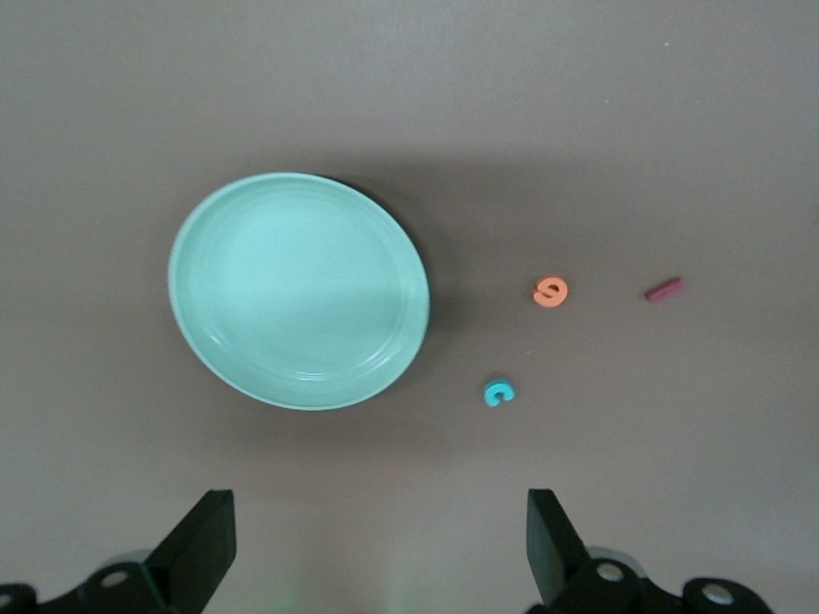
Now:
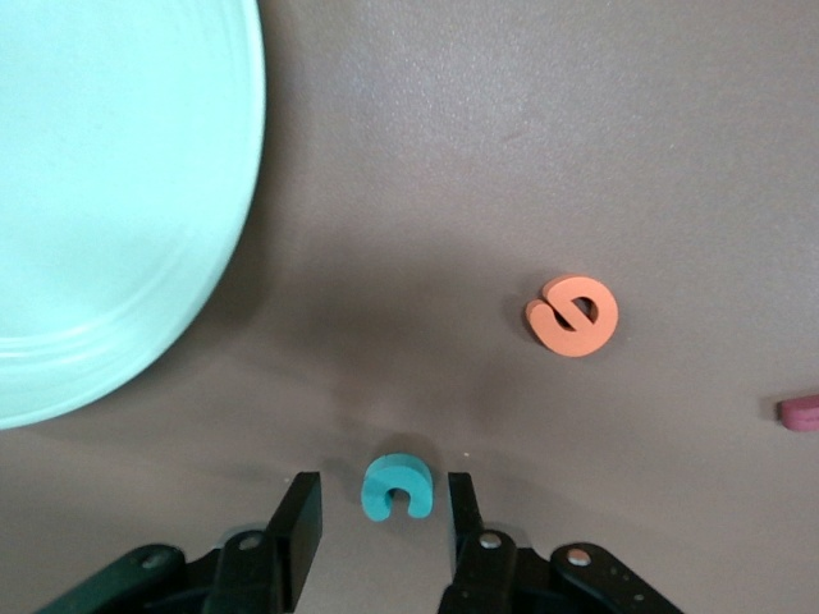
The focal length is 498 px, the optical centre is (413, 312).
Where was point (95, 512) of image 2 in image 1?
[393, 420]
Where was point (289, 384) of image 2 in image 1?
[452, 350]
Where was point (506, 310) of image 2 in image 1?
[524, 297]
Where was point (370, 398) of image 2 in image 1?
[484, 345]
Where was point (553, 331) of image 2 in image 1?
[544, 300]
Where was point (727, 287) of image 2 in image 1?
[607, 259]
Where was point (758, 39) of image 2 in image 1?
[584, 173]
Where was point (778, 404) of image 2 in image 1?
[645, 294]
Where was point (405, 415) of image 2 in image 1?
[499, 346]
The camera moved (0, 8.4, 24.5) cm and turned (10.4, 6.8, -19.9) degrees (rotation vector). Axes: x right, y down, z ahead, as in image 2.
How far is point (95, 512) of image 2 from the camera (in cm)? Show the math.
Same point in image 1: (393, 420)
Lens distortion: small
Without the rotation = (393, 420) rotated by (-10.4, -6.8, 19.9) degrees = (277, 495)
Disparity in x = 277 − 95 = 182 px
Pixels from centre = 277 − 413 = -136 px
Depth = (focal length × move right − pixels from centre × move ahead) ÷ disparity = (498 × 0 − (-136) × 24.5) ÷ 182 = (0 − (-3332)) ÷ 182 = 3332 ÷ 182 = 18.3 cm
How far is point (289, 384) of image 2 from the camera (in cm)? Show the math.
Same point in image 1: (452, 350)
Lens distortion: small
Without the rotation = (452, 350) rotated by (-10.4, -6.8, 19.9) degrees = (362, 443)
Disparity in x = 362 − 289 = 73 px
Pixels from centre = 362 − 413 = -51 px
Depth = (focal length × move right − pixels from centre × move ahead) ÷ disparity = (498 × 0 − (-51) × 24.5) ÷ 73 = (0 − (-1249.5)) ÷ 73 = 1249.5 ÷ 73 = 17.1 cm
